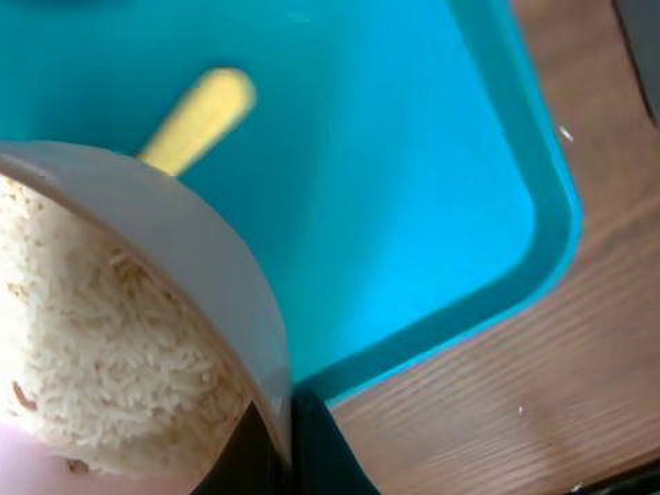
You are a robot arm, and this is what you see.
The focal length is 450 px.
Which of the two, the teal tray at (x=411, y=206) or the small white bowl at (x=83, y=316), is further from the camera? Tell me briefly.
the teal tray
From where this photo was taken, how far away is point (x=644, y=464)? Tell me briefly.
Looks like 0.334 meters.
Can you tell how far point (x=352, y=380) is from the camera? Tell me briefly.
Its depth is about 0.257 meters.
